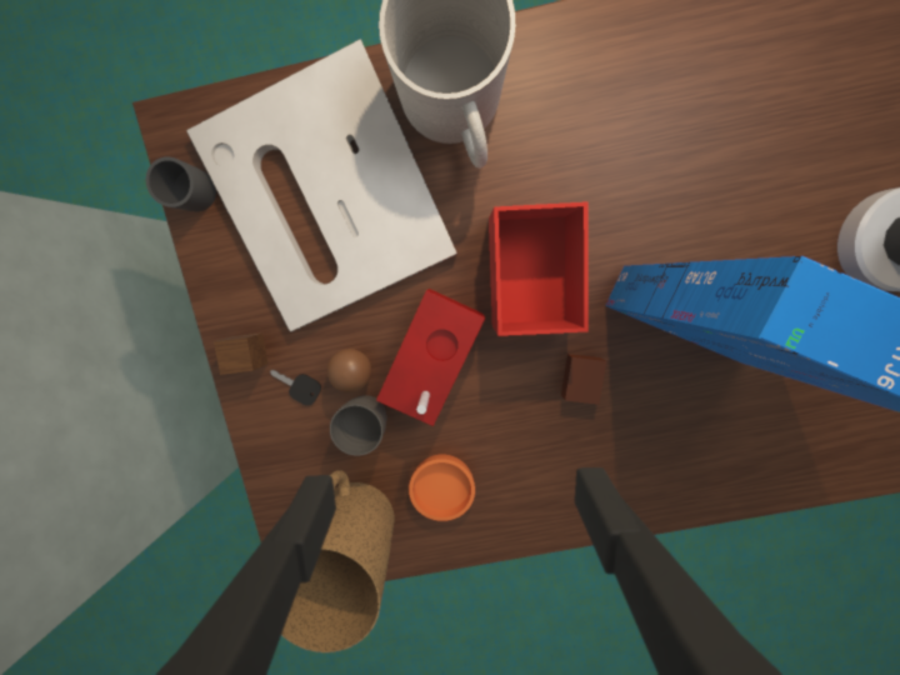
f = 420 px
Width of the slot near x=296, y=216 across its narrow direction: 29mm
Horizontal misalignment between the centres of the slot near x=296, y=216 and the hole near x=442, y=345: 171mm
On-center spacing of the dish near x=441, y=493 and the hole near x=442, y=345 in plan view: 148mm
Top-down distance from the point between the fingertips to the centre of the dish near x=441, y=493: 154mm
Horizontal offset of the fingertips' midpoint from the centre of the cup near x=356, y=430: 122mm
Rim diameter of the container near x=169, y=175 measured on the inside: 35mm
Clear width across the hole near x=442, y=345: 27mm
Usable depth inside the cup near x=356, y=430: 36mm
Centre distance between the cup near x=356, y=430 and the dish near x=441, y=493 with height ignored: 103mm
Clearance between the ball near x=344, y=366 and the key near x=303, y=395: 22mm
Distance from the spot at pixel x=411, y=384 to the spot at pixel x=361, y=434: 90mm
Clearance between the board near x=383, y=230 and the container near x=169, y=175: 5mm
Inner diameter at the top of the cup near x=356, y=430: 45mm
